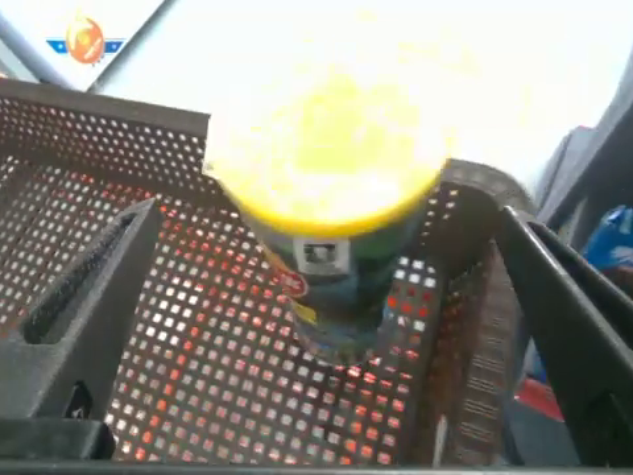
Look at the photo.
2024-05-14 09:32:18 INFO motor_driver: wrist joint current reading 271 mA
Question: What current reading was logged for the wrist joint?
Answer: 271 mA

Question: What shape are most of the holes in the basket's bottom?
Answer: Small squares

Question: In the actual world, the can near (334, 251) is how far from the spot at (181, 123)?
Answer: The direct distance between the can near (334, 251) and the spot at (181, 123) works out to 9.7 inches.

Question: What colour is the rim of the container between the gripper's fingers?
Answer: Yellow

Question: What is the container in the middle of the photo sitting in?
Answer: It is in a dark plastic basket with a perforated bottom and sides.

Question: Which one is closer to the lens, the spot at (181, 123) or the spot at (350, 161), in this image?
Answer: Out of the spot at (181, 123) and the spot at (350, 161), closest to the camera is the spot at (350, 161).

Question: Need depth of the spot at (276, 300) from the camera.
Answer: The distance between the camera and the spot at (276, 300) comes out to 13.0 inches.

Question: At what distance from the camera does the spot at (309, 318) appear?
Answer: The estimated depth of the spot at (309, 318) from the camera is 7.3 inches.

